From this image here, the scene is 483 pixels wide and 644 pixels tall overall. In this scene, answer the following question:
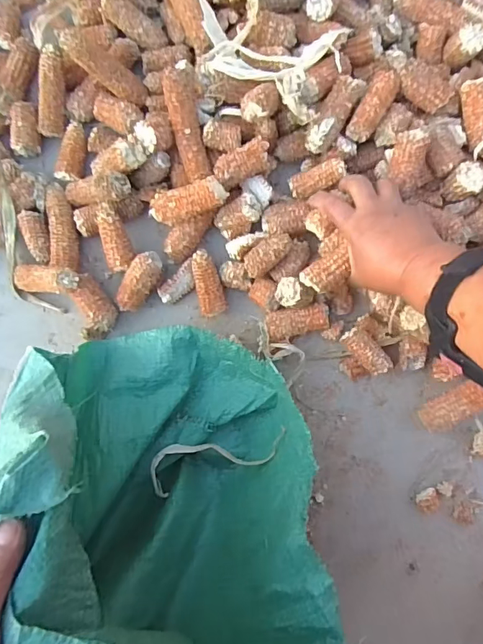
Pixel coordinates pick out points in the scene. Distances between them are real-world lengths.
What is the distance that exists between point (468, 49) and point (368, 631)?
24.46 inches

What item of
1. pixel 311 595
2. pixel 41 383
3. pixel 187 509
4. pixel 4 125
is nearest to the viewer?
pixel 311 595

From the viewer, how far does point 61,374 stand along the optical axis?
43.9 cm

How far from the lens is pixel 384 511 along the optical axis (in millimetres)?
490

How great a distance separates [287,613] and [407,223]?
34.4cm

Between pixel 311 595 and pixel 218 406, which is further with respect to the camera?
pixel 218 406

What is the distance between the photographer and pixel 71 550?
266mm

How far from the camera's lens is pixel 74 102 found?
1.685 feet

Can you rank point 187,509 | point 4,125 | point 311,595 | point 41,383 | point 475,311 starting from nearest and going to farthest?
point 475,311
point 311,595
point 41,383
point 187,509
point 4,125

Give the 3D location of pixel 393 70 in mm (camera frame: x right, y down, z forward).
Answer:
(158, -262, 464)

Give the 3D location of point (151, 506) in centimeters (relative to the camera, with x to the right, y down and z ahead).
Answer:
(-10.3, 21.1, 51.0)

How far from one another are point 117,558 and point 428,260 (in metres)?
0.43

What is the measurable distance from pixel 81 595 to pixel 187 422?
0.749 ft

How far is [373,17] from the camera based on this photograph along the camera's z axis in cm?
51.4

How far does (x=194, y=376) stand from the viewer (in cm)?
49.7

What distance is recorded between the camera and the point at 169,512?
452 mm

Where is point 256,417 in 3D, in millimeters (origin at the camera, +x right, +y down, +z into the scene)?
(16, 105, 489)

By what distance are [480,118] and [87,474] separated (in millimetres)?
539

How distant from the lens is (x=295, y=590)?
0.35 m

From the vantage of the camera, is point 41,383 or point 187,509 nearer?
point 41,383

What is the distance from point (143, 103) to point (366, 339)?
36.7 cm

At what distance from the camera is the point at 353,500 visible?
19.39 inches

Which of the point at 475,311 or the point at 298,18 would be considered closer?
the point at 475,311
